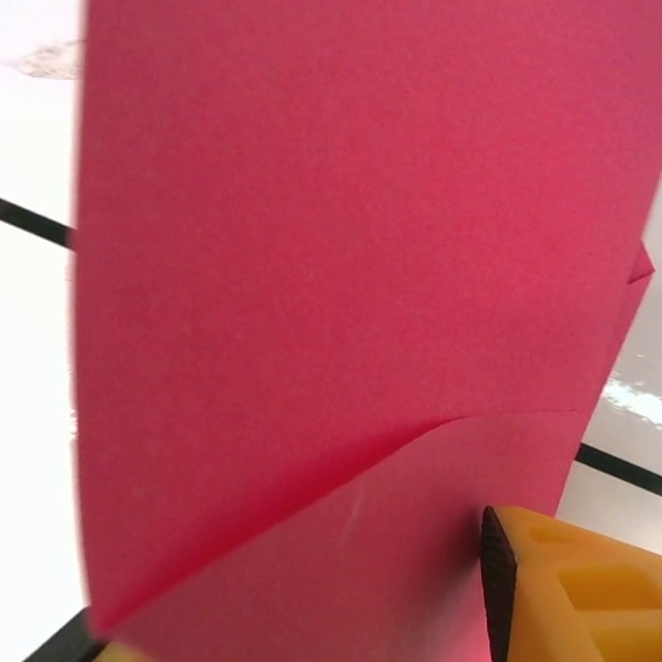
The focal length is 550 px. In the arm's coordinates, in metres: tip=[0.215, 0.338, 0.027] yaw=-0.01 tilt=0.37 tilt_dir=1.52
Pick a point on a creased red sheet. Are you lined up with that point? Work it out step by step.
Creased red sheet: at (362, 214)
Going straight down, the gripper lands at: (421, 536)
Gap right in the image ~ -0.009 m
Gap up in the image ~ 0.056 m
Image right, in the arm's axes = (cos(yaw), sin(yaw)) = (cos(-0.01), sin(-0.01)) = (1.000, -0.010)
Image up, in the arm's axes = (-sin(yaw), cos(yaw)) = (0.010, 1.000)
Move = gap right * image right + gap up * image up = -0.009 * (1.000, -0.010) + 0.056 * (0.010, 1.000) = (-0.008, 0.056) m
Target = tip + move = (0.215, 0.338) + (-0.008, 0.056) = (0.207, 0.394) m
Length of the move = sqrt((-0.008)**2 + 0.056**2) = 0.057 m
Lined up (within 0.02 m)? 0.057 >= 0.02, so no
